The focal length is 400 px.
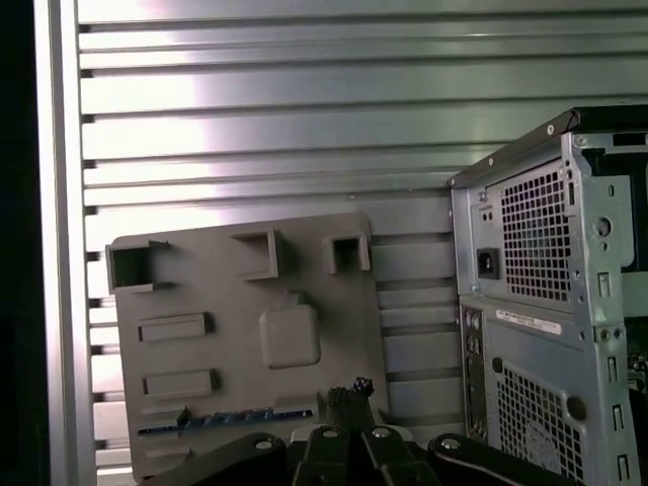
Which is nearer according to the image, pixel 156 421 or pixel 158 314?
pixel 156 421

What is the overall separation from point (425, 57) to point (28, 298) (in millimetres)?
1204

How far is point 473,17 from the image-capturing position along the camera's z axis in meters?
0.36

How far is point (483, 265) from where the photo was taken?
318mm

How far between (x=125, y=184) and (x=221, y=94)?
0.11 m

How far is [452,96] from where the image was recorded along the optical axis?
354 mm

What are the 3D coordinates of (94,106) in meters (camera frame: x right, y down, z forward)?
(-0.197, -0.123, 0.344)

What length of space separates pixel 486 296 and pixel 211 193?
24.3 centimetres

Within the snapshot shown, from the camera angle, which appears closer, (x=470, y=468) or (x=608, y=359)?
(x=470, y=468)

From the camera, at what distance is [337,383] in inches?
13.27

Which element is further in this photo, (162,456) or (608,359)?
(162,456)

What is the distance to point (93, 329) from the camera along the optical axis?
337 millimetres

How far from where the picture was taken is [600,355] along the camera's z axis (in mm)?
180

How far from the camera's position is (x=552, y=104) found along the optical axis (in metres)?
0.36

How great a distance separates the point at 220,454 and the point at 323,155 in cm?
28.0

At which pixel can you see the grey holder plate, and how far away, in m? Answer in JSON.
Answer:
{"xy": [234, 294], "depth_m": 0.335}

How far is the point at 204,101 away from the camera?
347 millimetres

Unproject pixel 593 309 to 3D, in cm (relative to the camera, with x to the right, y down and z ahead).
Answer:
(12.4, 2.8, 18.1)
